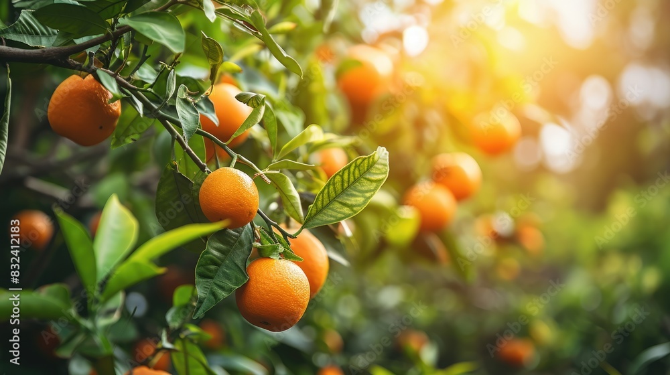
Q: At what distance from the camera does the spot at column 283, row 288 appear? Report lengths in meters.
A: About 0.497 m.
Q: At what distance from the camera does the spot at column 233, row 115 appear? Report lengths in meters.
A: About 0.606 m.
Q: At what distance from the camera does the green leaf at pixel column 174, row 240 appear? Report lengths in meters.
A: About 0.483 m.
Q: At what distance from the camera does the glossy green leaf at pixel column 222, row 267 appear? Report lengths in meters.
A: About 0.498 m.
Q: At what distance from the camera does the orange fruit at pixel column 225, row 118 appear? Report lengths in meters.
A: About 0.603 m.
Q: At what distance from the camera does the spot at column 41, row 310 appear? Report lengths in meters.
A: About 0.640 m.
